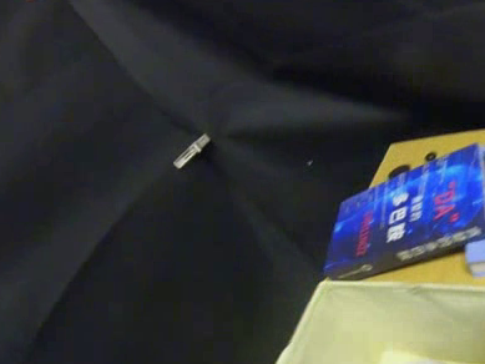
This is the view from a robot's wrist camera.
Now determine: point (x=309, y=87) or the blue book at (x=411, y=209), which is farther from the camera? point (x=309, y=87)
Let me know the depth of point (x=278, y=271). 93.8 cm
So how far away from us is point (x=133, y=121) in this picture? 94.7 cm
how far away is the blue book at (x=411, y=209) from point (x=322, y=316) 24.4 cm
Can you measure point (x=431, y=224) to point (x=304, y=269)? 54.4 cm
